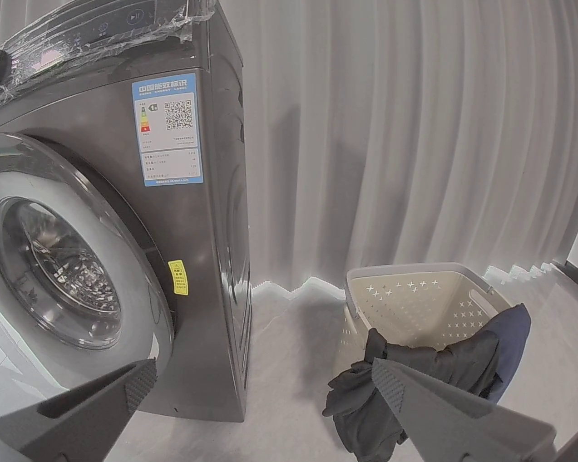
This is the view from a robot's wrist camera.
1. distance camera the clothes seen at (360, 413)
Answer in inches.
about 14.2in
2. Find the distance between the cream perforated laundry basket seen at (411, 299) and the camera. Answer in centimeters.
about 60.5cm
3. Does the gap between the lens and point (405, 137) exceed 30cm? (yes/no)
yes
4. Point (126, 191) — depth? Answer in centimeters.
about 22.4cm
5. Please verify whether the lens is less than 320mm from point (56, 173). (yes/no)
yes
